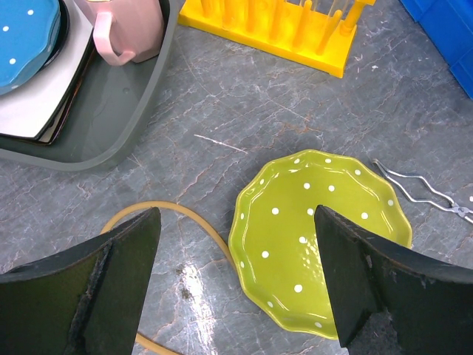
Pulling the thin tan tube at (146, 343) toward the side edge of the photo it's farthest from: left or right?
right
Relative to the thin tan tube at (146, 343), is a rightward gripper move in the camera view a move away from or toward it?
away from
